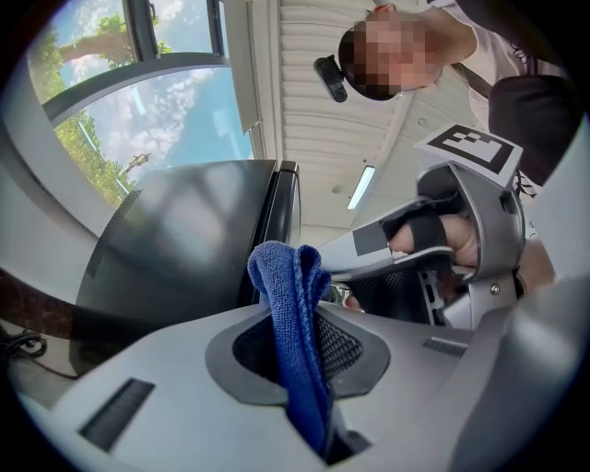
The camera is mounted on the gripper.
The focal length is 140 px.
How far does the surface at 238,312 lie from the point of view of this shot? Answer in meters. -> roughly 0.077 meters
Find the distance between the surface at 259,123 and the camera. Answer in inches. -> roughly 64.8 inches
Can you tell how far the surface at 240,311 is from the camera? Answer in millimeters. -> roughly 79 millimeters
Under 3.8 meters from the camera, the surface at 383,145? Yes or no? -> yes
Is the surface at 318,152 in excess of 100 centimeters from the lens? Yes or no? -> yes
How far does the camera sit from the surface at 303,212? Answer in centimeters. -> roughly 376.3 centimeters
